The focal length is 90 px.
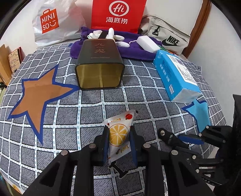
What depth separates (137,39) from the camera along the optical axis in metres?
0.268

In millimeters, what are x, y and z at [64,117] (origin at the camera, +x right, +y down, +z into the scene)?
(-89, 21, 131)

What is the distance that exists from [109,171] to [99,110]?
0.098m

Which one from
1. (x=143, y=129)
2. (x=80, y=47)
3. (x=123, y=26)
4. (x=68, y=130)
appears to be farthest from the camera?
(x=123, y=26)

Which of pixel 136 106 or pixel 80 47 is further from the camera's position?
pixel 80 47

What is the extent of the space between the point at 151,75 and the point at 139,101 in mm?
104

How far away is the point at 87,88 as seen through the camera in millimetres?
169

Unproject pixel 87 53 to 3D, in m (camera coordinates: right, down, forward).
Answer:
(-0.055, -0.088, 0.135)

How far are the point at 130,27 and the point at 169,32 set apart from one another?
0.214m

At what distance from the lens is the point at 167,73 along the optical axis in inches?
7.85

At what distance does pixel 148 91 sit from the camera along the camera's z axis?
0.195m

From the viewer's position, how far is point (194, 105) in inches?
8.16

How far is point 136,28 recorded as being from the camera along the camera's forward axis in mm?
321

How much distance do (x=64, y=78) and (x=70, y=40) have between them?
9.90 inches

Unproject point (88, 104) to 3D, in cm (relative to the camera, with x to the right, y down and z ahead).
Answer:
(-5.2, -0.1, 15.4)

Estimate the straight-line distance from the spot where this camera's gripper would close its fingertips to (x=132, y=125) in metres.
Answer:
0.029

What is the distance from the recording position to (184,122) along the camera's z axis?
0.560ft

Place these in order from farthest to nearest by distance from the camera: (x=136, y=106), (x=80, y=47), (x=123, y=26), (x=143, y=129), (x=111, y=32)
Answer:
(x=123, y=26) > (x=111, y=32) > (x=80, y=47) > (x=136, y=106) > (x=143, y=129)

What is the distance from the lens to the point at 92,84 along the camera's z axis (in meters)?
0.163

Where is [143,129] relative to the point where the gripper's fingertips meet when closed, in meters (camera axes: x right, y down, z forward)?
(0.042, 0.006, 0.018)

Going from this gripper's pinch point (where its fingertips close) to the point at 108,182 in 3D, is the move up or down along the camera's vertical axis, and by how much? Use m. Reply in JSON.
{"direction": "down", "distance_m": 0.073}

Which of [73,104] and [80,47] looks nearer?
[73,104]

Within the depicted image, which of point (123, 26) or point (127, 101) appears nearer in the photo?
point (127, 101)

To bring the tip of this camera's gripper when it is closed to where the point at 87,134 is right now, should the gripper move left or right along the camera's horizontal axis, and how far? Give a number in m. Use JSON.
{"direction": "left", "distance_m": 0.047}

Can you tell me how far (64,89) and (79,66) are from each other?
0.065m

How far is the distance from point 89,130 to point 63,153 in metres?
0.068

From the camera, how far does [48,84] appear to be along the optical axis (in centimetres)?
15.9
